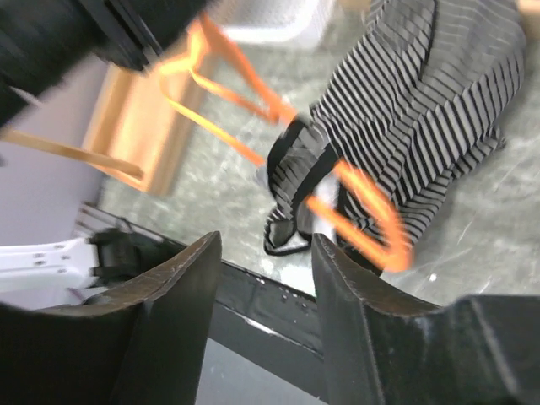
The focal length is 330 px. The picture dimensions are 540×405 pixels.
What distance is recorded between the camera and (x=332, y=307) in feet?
0.322

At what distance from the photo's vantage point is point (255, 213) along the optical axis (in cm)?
53.0

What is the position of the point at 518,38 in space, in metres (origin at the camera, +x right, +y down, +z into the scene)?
(0.251, -0.168, 0.340)

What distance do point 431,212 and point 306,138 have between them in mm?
218

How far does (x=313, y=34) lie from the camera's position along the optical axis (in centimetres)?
47.5

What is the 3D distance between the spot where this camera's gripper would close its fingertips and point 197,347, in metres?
0.054

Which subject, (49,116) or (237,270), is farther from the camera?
(49,116)

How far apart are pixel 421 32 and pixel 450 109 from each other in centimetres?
11.2

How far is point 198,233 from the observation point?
581mm

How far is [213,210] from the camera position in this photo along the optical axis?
57.2cm

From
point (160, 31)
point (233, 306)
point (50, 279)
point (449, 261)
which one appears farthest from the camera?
point (233, 306)

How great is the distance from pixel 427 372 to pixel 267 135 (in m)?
0.515

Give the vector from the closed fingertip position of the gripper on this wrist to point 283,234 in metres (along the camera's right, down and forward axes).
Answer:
(0.015, 0.032, 0.340)

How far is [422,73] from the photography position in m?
0.394

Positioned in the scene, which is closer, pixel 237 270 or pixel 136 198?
pixel 237 270

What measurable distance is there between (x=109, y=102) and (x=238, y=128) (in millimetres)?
333

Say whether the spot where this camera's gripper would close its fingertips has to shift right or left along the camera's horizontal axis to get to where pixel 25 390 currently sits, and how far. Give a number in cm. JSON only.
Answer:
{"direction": "left", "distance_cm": 2.6}

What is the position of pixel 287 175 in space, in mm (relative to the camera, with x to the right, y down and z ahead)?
(8, -19, 257)

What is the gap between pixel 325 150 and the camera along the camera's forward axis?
0.214 meters

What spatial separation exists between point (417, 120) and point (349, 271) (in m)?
0.320

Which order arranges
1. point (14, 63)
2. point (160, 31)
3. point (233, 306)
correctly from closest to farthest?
point (14, 63) → point (160, 31) → point (233, 306)

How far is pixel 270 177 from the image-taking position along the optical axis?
26.8 centimetres

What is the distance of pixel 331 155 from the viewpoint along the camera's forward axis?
8.37 inches

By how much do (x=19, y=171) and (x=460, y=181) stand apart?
0.775m

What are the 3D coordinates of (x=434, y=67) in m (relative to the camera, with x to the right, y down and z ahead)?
(0.183, -0.154, 0.381)

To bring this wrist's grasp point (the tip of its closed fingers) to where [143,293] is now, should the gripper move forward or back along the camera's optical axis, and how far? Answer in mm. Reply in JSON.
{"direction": "back", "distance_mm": 67}

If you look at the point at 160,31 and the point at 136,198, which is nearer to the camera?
the point at 160,31
